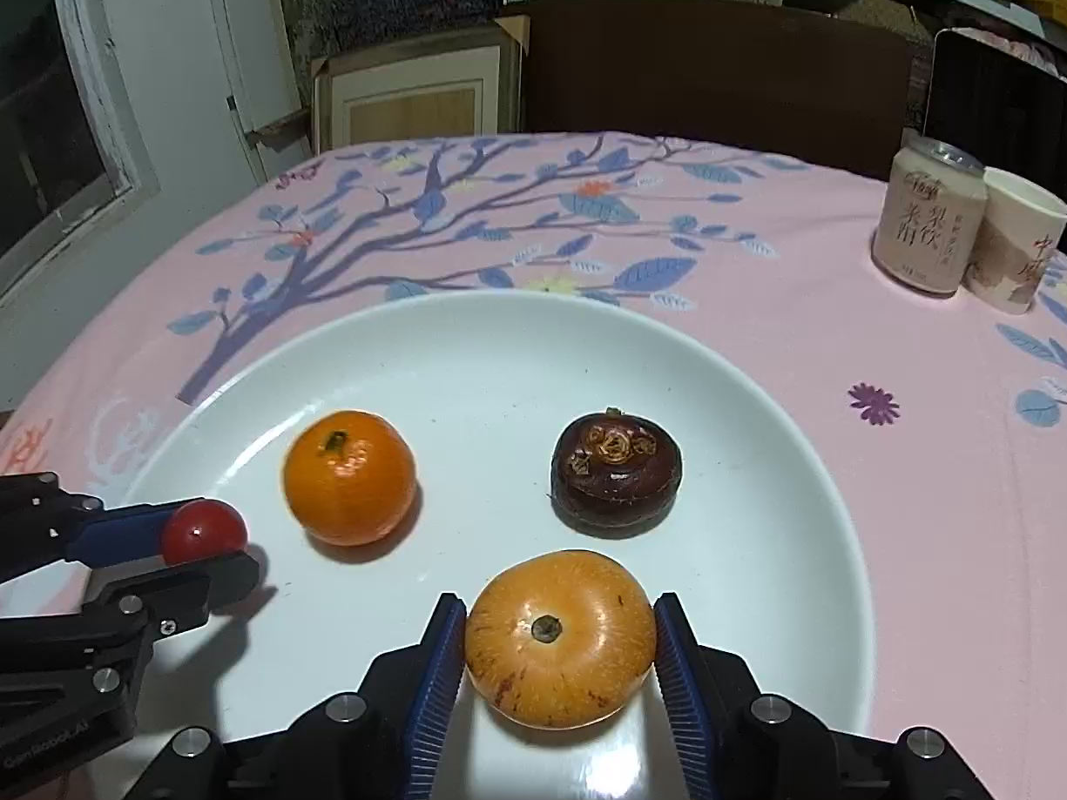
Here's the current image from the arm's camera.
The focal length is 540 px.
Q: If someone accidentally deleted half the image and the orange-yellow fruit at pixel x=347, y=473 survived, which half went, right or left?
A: right
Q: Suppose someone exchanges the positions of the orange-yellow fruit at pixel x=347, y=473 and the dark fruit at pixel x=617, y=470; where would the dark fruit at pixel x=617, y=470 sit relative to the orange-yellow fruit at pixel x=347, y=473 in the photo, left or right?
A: left
